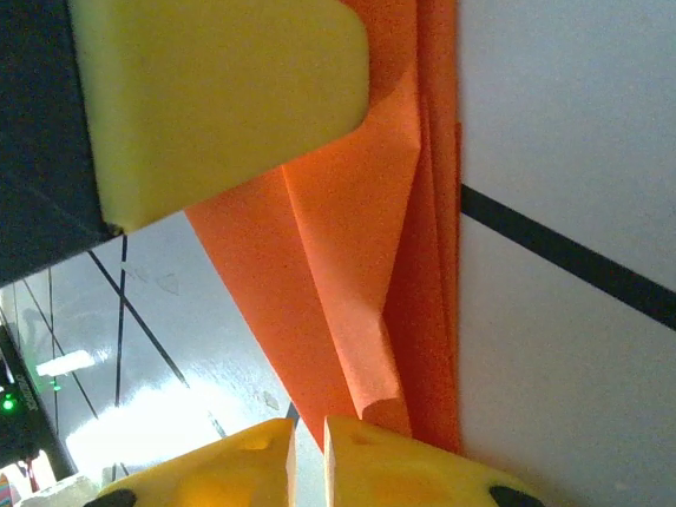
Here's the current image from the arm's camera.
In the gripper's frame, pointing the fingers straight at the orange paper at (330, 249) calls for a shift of 0.004 metres to the right and 0.037 metres up.
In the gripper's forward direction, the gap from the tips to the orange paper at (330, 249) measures 0.012 metres.
